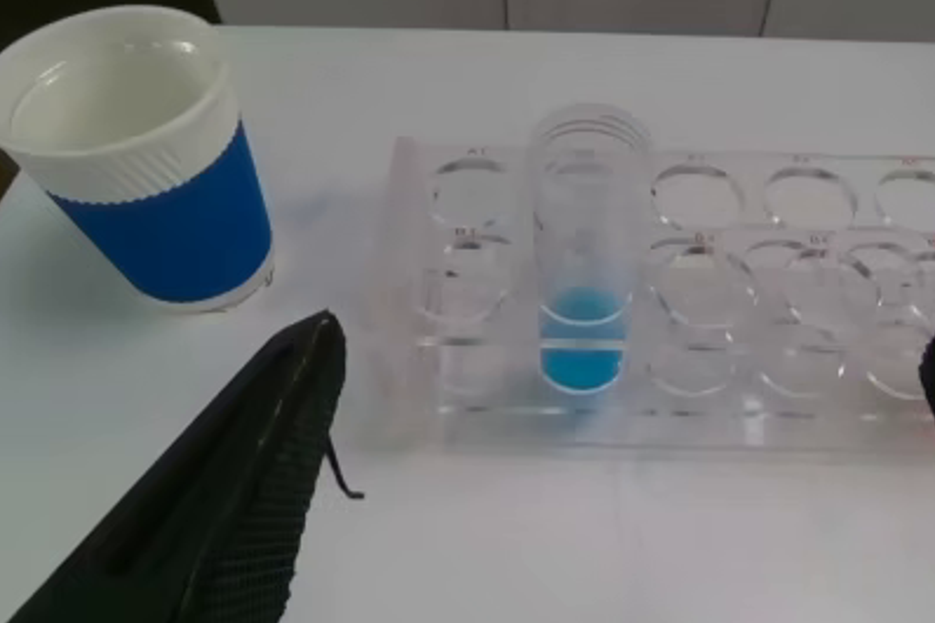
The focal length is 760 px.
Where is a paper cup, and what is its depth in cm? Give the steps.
Position in the image: (102, 99)
Endpoints: (76, 223), (227, 72)
Size in pixels = √((227 - 76)² + (223 - 72)²) = 214 px
Physical size ≈ 7.1 cm
Distance from the camera = focal length · physical size / size in pixels = 760 · 7.1 / 214 = 25.2 cm
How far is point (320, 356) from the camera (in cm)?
10.8
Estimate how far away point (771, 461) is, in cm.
26.8
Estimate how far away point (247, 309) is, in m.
0.30
